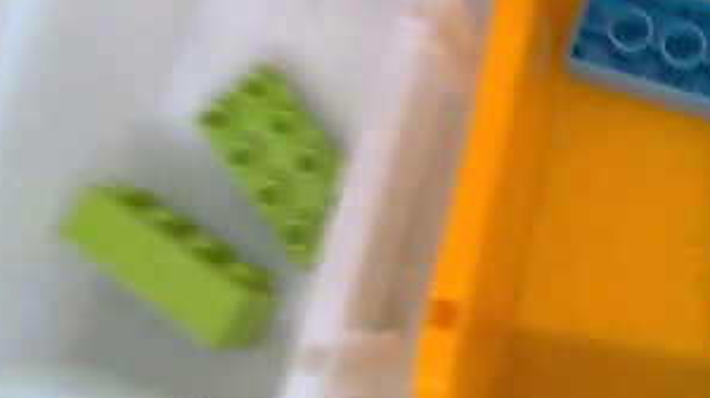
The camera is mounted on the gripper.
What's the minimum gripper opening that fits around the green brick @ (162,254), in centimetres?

2.7

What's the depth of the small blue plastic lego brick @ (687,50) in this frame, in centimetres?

27.8

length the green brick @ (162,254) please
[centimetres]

6.9

